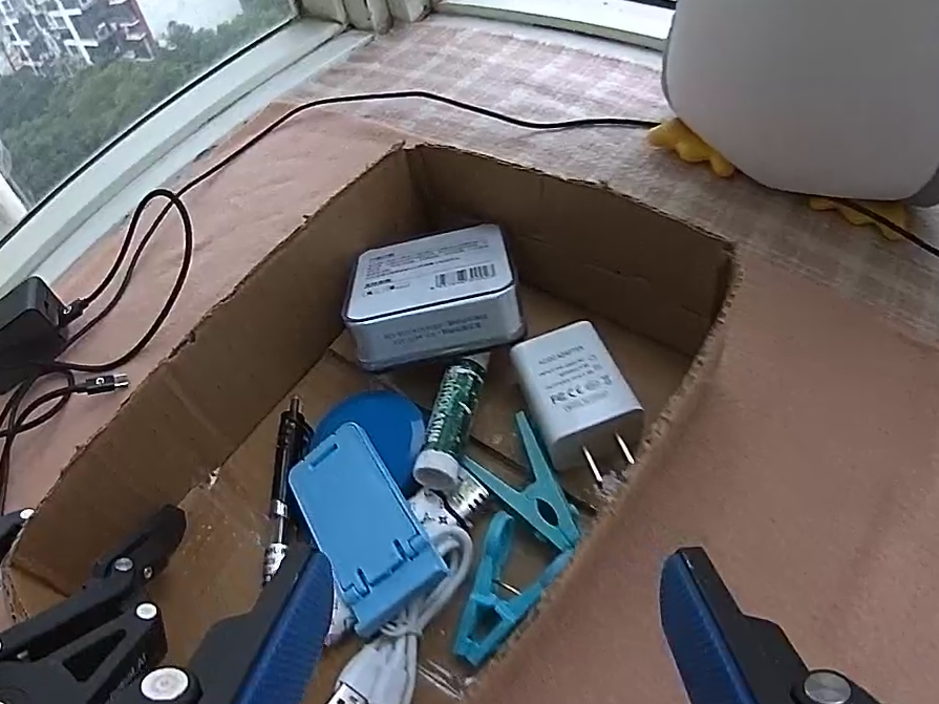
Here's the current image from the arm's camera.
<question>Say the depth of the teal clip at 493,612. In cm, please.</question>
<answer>Roughly 20.8 centimetres from the viewpoint.</answer>
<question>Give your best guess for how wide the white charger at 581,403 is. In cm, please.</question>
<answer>I'd estimate 3.6 centimetres.</answer>
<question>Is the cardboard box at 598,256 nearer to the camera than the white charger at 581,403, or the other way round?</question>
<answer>Should be the white charger.</answer>
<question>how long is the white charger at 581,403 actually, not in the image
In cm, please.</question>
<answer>Best guess, 5.2 centimetres.</answer>
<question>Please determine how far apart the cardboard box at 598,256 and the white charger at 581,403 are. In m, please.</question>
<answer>Somewhere around 0.070 metres.</answer>
